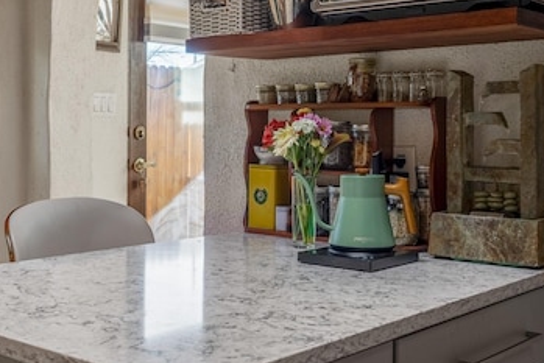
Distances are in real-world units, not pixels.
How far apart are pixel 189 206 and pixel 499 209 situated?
2.75 m

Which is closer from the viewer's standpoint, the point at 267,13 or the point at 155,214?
the point at 267,13

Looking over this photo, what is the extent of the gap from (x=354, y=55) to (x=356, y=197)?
1.87ft

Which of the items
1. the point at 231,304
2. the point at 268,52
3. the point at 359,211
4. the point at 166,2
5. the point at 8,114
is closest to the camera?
the point at 231,304

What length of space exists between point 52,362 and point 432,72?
1.30 metres

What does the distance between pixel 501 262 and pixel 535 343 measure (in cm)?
18

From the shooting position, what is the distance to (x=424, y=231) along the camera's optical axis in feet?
6.98

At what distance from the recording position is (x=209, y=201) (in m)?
2.64

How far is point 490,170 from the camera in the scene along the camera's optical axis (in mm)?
1986

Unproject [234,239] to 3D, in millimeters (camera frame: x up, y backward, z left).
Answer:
(-163, -2331, 107)

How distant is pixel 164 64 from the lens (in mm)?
4375

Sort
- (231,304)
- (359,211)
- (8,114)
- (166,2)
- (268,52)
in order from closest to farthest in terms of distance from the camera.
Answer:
1. (231,304)
2. (359,211)
3. (268,52)
4. (8,114)
5. (166,2)

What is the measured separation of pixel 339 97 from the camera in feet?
7.36

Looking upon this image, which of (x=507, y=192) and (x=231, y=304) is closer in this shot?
(x=231, y=304)

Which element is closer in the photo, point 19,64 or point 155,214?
point 19,64

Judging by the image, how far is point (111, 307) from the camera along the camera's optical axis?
1434 millimetres

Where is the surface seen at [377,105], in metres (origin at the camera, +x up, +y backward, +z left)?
(0.20, -2.12, -0.27)

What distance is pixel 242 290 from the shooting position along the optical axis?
5.25 ft

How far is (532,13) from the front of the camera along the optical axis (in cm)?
173

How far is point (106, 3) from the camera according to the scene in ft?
12.9

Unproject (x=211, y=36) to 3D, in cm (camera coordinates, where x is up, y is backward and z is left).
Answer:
(40, -223, 17)

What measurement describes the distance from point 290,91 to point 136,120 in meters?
1.93

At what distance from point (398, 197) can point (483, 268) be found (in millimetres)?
310
